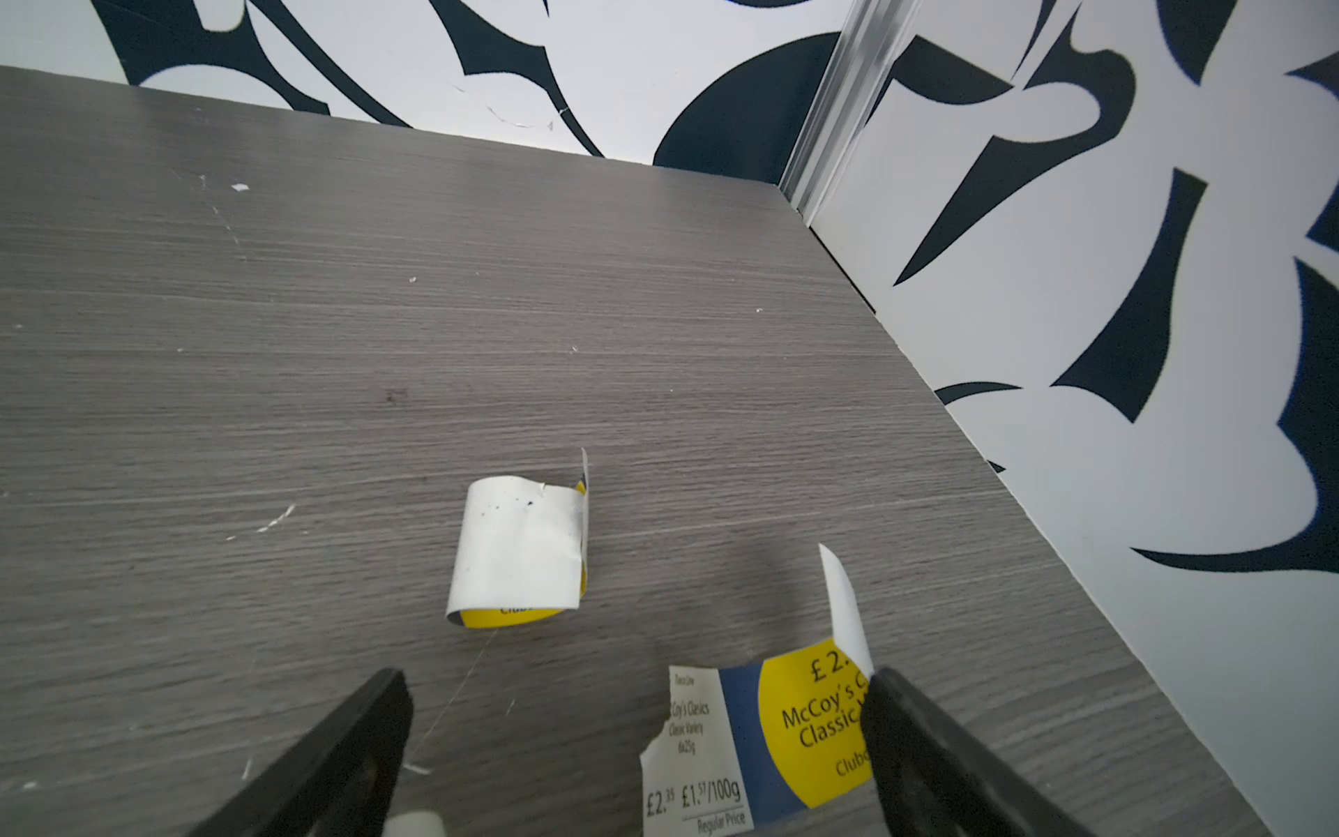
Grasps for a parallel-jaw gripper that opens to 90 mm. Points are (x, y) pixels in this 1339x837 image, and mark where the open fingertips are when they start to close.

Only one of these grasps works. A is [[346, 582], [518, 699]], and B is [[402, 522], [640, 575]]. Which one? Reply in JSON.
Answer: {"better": "B", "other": "slips"}

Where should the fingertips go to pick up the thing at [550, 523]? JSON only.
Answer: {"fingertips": [[423, 561], [612, 575]]}

